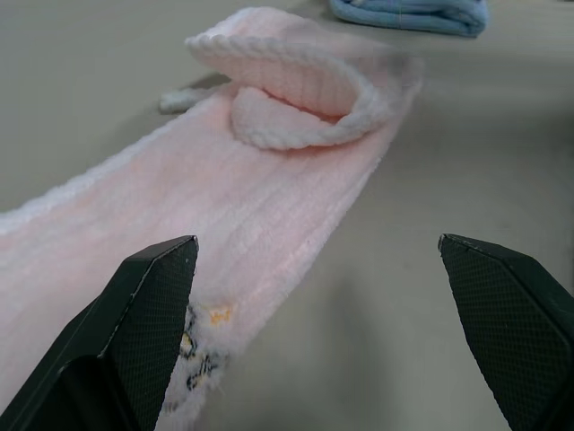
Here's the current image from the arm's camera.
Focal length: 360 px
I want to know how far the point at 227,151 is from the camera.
19.9 centimeters
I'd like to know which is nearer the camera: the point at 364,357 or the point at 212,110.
The point at 364,357
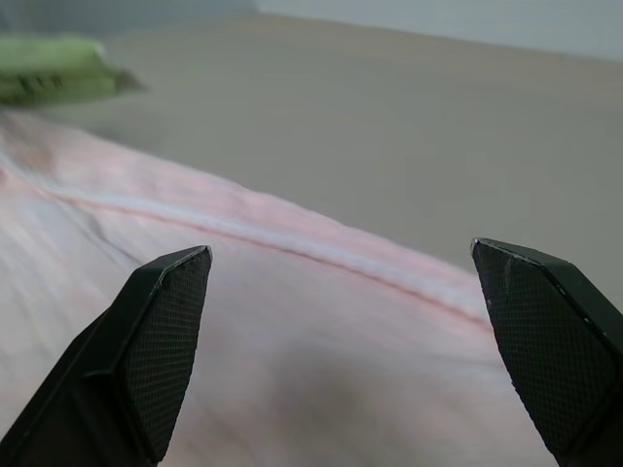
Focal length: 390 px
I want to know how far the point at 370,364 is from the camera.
15.4 centimeters
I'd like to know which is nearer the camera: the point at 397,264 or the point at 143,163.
The point at 397,264
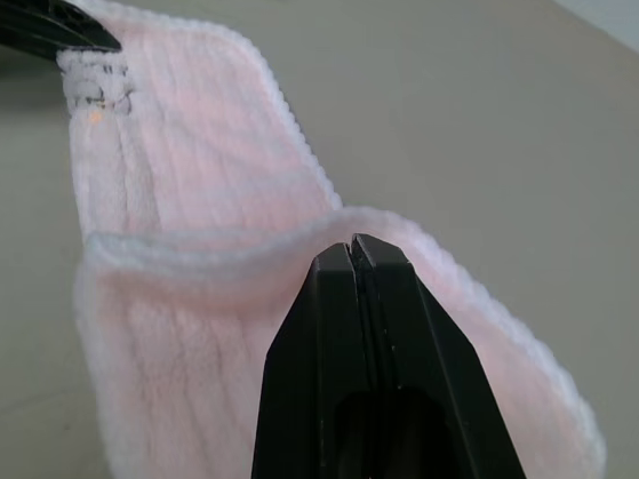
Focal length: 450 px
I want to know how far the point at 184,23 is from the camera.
30.2 centimeters
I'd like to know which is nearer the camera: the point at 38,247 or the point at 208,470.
The point at 208,470
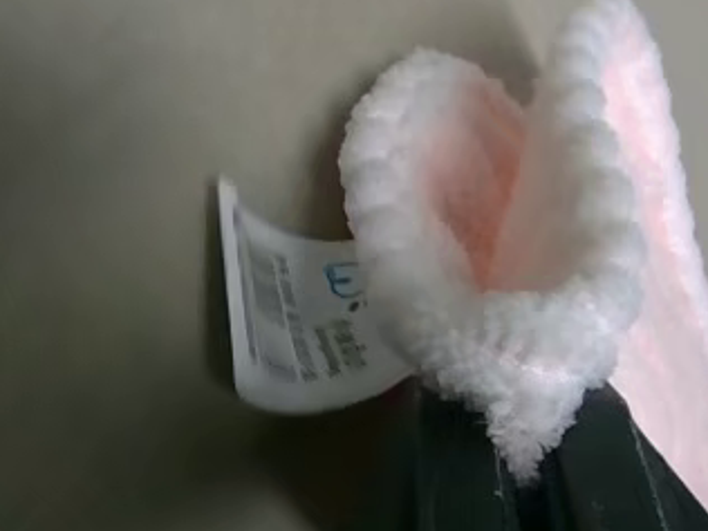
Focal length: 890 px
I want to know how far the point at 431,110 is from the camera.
12.4 centimeters
